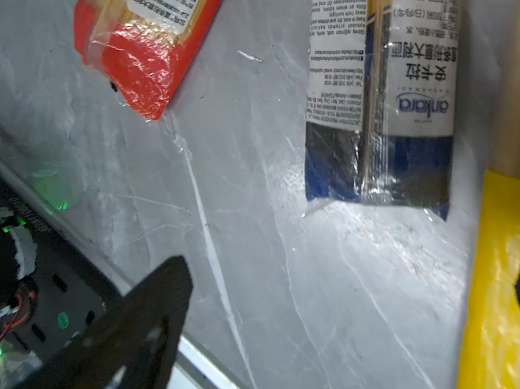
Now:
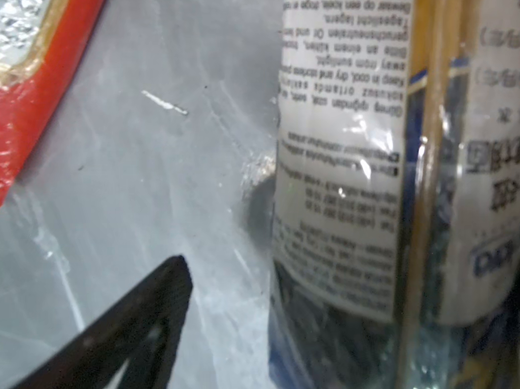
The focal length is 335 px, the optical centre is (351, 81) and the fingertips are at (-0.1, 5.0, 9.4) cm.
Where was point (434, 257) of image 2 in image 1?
[379, 98]
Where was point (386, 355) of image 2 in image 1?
[359, 149]
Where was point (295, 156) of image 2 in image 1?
[319, 61]
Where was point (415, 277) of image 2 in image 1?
[371, 108]
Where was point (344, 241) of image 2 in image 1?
[340, 95]
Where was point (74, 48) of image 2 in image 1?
[204, 27]
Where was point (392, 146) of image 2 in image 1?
[360, 47]
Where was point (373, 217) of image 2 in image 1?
[353, 81]
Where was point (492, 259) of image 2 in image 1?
[411, 104]
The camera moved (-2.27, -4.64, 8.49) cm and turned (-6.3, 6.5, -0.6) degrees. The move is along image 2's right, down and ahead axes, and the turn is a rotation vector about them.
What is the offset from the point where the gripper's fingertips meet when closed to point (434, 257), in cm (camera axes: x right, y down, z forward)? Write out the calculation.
Same point in image 1: (379, 98)
Lens distortion: small
With the camera's turn undone = (379, 98) rotated by (6.3, -6.5, 0.6) degrees = (341, 61)
Disparity in y = 61 - 257 = -196 px
Pixels from centre = 61 - 81 = -20 px
Depth = (focal length · move down - pixels from centre · move ahead) / disparity = (335 · (-4.64) - (-20) · 8.49) / (-196) = (-1554.4 - (-169.8)) / (-196) = -1384.6 / (-196) = 7.1 cm
Right of the camera ≈ 1.7 cm
Down from the camera ≈ 3.5 cm
From the fingertips = (right, down, depth) - fingertips = (1.7, 3.5, 7.1) - (-0.1, 5.0, 9.4) = (1.8, -1.5, -2.3) cm
Between the fingers? no
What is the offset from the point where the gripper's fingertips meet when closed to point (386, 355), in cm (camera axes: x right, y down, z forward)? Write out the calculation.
Same point in image 1: (359, 149)
Lens distortion: small
With the camera's turn undone = (359, 149) rotated by (6.3, -6.5, 0.6) degrees = (321, 111)
Disparity in y = 111 - 355 = -244 px
Pixels from centre = 111 - 81 = 30 px
Depth = (focal length · move down - pixels from centre · move ahead) / disparity = (335 · (-4.64) - 30 · 8.49) / (-244) = (-1554.4 - 254.7) / (-244) = -1809.1 / (-244) = 7.4 cm
Right of the camera ≈ 0.7 cm
Down from the camera ≈ 5.7 cm
From the fingertips = (right, down, depth) - fingertips = (0.7, 5.7, 7.4) - (-0.1, 5.0, 9.4) = (0.8, 0.7, -2.0) cm
Between the fingers? yes
